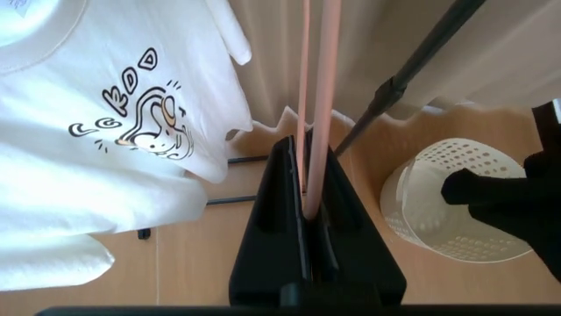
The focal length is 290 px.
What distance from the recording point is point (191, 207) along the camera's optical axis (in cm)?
77.0

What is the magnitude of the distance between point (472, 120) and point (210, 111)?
117.8cm

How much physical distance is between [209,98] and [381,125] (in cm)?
87.6

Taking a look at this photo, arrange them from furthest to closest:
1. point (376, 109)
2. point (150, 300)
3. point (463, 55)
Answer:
point (150, 300)
point (463, 55)
point (376, 109)

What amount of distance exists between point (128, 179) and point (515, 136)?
150.0cm

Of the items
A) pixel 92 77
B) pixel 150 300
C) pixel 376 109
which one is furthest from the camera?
pixel 150 300

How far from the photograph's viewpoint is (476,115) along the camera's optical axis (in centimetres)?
127.0

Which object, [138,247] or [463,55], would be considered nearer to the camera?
[463,55]

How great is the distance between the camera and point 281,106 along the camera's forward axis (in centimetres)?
109.8

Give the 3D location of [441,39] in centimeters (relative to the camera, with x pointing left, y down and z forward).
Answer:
(-15.8, -11.5, 27.6)

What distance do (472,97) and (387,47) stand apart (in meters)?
0.710

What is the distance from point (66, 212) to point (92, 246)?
9.3 centimetres

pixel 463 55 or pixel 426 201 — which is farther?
pixel 426 201

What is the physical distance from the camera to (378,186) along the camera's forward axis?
47.29 inches

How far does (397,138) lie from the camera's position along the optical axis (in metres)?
1.244

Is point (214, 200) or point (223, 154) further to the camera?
point (214, 200)

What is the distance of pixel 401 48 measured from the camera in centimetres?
70.8

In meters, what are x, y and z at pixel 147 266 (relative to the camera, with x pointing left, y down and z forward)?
(0.521, 0.431, 1.138)

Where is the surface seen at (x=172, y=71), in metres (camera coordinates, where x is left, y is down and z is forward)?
(0.166, -0.136, 0.448)

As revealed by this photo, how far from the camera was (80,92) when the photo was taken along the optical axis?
30.9 centimetres

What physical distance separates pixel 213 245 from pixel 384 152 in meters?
0.813

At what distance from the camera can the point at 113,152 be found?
1.425 feet

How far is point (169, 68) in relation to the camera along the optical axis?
44.1 centimetres
